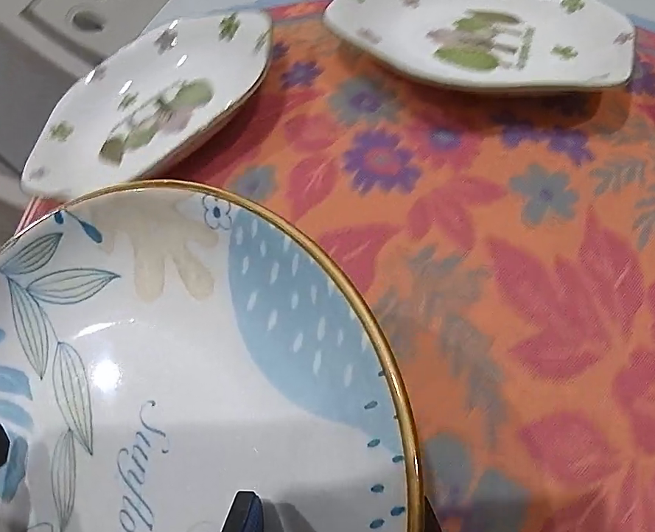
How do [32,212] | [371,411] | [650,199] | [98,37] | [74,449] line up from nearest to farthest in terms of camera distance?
[371,411] → [74,449] → [650,199] → [32,212] → [98,37]

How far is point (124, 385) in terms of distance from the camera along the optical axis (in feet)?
0.452

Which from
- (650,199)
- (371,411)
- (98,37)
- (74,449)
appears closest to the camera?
(371,411)

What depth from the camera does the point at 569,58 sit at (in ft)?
0.804

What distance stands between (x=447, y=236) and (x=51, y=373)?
0.562ft

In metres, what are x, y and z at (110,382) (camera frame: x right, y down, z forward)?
(-0.074, 0.036, 0.139)

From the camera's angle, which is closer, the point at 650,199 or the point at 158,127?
the point at 650,199

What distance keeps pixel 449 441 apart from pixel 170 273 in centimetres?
11.6

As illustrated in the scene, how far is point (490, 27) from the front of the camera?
272 millimetres

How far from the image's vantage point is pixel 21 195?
39.8 centimetres

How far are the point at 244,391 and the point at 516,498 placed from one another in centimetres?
10.3

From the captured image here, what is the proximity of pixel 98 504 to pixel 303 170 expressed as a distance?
18.2 cm

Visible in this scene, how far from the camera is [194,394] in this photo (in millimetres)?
132

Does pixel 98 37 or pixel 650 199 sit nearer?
pixel 650 199

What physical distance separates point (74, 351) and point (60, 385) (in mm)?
13

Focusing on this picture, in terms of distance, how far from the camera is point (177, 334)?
14.2 centimetres

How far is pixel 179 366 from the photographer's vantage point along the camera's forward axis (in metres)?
0.137

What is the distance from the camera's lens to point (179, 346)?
5.52 inches

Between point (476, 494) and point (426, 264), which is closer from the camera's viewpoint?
point (476, 494)

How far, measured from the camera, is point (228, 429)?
12.5cm

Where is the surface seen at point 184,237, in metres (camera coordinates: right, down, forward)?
(-0.045, -0.011, 0.142)

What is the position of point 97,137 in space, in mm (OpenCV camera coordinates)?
(-169, -108, 307)

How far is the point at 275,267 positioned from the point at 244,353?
0.028 m
